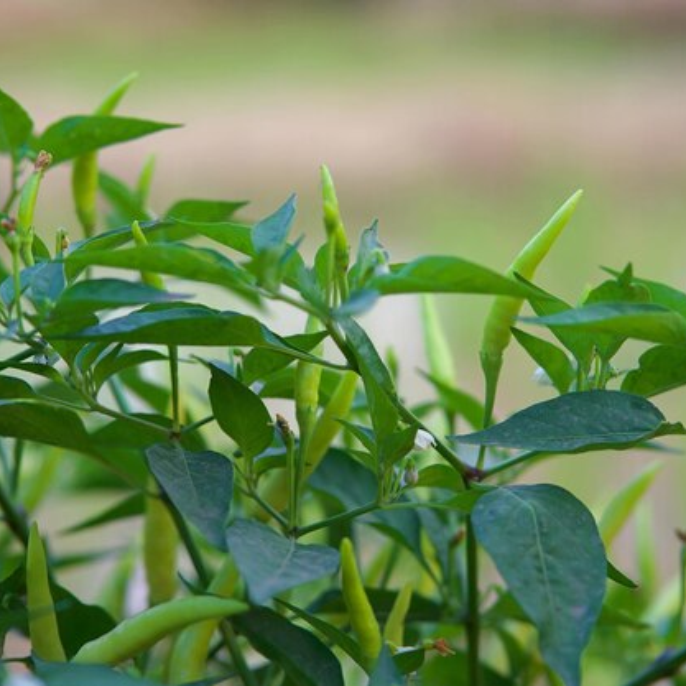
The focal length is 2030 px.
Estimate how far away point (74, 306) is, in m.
0.452
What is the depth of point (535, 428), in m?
0.479
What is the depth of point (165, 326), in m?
0.460
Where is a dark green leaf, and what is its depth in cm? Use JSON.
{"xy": [578, 425], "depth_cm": 48.0}
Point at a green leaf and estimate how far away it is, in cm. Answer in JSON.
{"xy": [188, 329], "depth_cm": 46.2}
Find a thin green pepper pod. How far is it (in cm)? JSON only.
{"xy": [514, 305], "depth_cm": 53.3}
